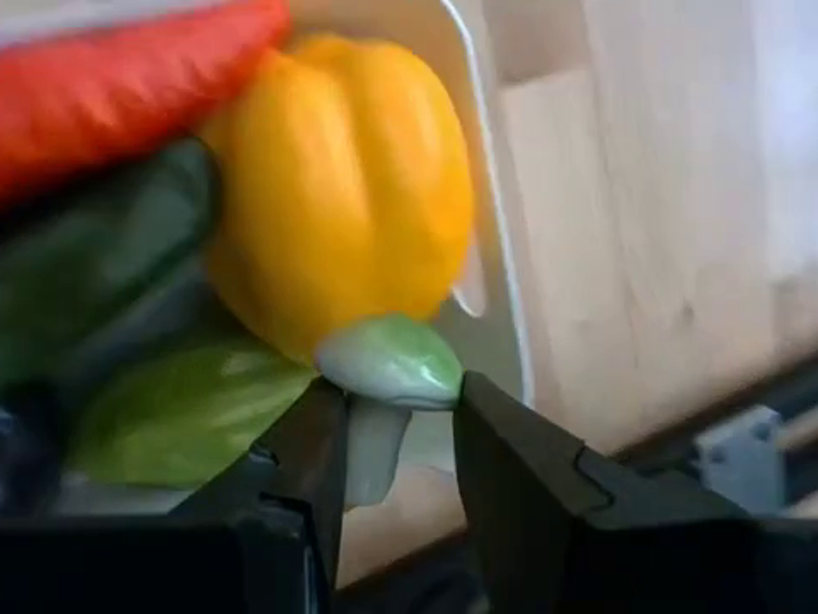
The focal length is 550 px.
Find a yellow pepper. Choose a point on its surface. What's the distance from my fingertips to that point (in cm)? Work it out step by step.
Where the fingertips would meet: at (410, 402), depth ~ 10.9 cm
Yellow pepper: at (336, 248), depth ~ 13.5 cm
Forward = object depth - fingertip depth = 13.5 - 10.9 = 2.6 cm
Right of the fingertips ~ -1.5 cm
Down from the fingertips ~ -3.3 cm
Straight-line distance = sqrt(forward**2 + right**2 + down**2) = sqrt(2.6**2 + (-1.5)**2 + (-3.3)**2) = 4.5 cm
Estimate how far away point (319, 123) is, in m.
0.127
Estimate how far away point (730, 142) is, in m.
0.275
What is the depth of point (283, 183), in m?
0.128
